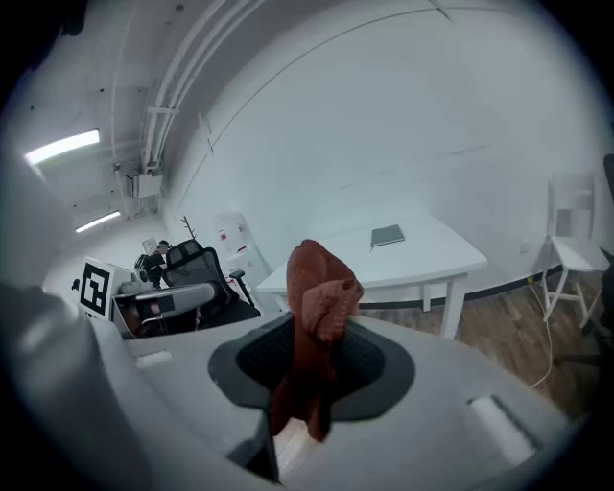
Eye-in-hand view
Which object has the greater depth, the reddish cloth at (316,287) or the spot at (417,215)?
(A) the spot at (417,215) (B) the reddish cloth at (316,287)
(A)
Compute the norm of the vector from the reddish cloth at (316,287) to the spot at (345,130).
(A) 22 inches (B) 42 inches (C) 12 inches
(B)
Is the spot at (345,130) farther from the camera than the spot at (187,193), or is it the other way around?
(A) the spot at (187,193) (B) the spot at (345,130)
(A)
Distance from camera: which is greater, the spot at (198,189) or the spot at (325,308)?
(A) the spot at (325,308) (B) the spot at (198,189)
(B)
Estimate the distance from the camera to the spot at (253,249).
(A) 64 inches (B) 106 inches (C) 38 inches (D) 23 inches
(A)
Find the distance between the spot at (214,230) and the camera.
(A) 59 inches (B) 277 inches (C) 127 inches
(A)
